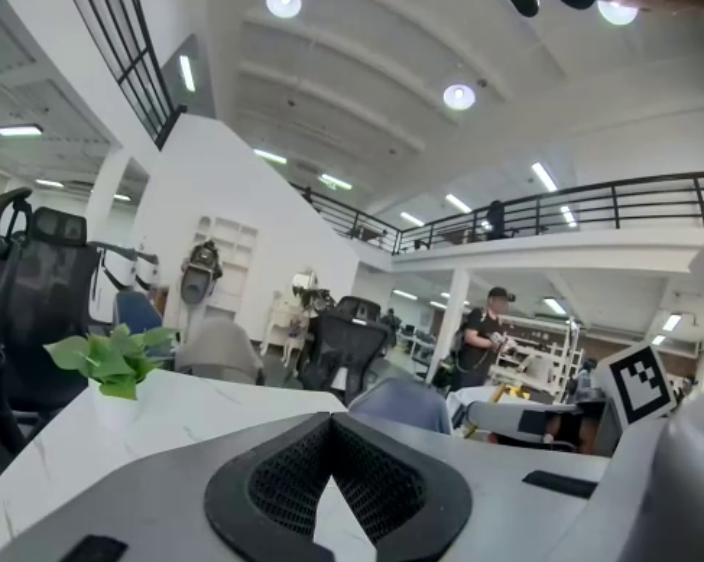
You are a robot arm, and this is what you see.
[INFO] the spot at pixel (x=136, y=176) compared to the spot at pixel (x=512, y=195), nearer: The spot at pixel (x=136, y=176)
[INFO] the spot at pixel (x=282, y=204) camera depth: 3.4 metres
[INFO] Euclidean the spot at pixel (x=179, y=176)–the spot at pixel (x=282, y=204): 1.7 metres
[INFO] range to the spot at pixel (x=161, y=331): 0.3 metres
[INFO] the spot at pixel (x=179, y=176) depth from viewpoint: 2.7 metres
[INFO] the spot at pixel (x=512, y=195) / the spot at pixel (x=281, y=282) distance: 6.6 metres
